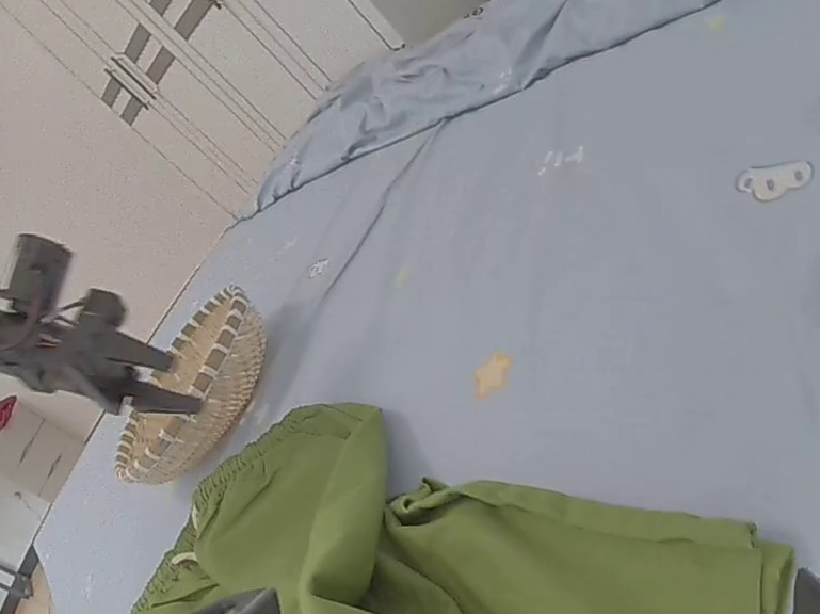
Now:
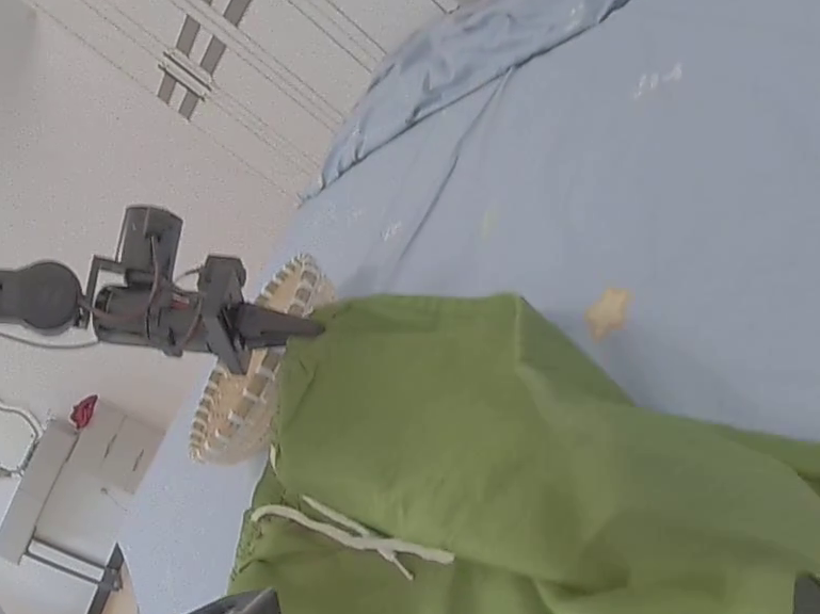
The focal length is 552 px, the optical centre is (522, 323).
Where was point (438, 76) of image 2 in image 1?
[375, 118]
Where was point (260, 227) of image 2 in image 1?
[193, 244]
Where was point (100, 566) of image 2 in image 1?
[11, 571]
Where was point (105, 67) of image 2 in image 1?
[51, 65]
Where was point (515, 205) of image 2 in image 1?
[428, 263]
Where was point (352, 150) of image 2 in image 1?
[288, 179]
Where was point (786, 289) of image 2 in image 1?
[634, 371]
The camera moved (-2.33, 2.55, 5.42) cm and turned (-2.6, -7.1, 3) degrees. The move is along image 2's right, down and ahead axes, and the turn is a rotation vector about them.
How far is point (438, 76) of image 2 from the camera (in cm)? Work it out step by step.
In image 1: (375, 118)
Lens distortion: too large to triangulate
Depth by eye ≈ 89.9 cm
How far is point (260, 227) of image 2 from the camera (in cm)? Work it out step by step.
In image 1: (193, 244)
Lens distortion: too large to triangulate
Depth by eye ≈ 258.5 cm
